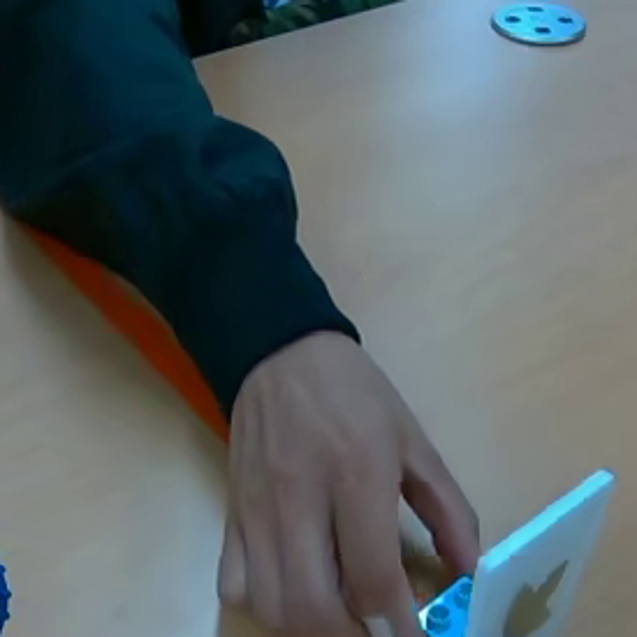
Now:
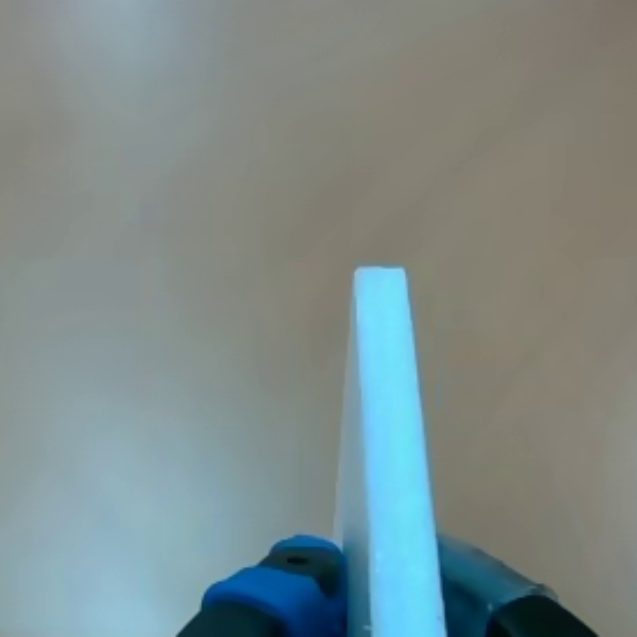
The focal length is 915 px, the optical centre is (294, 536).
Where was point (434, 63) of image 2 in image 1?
out of view
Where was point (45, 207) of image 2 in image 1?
[397, 277]
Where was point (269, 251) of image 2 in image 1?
[523, 337]
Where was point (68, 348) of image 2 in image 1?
[394, 359]
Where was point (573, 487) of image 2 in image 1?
out of view
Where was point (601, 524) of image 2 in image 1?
out of view
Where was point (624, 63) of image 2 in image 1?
out of view
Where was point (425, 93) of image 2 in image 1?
out of view
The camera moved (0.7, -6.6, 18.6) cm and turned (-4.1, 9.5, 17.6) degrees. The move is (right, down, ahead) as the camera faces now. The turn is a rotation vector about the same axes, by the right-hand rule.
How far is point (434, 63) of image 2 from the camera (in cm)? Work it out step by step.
Match in image 1: out of view, so can't triangulate
Depth ≈ 35.5 cm
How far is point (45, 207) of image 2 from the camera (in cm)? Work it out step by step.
Match in image 1: (397, 277)
Lens distortion: small
Without the rotation = (397, 277) rotated by (4.1, -9.5, -17.6) degrees = (152, 209)
Disparity in x = 152 - 45 = 107 px
Pixels from centre = 152 - 294 = -142 px
Depth = (focal length · move right - pixels from centre · move ahead) / disparity = (915 · 0.7 - (-142) · 18.6) / 107 = (640.5 - (-2641.2)) / 107 = 3281.7 / 107 = 30.7 cm
